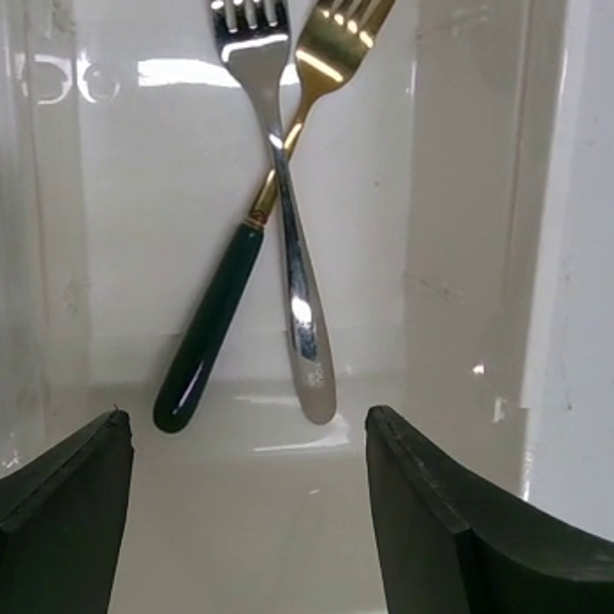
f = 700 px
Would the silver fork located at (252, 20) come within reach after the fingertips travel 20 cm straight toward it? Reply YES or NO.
YES.
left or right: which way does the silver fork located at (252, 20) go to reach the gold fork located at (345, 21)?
Right.
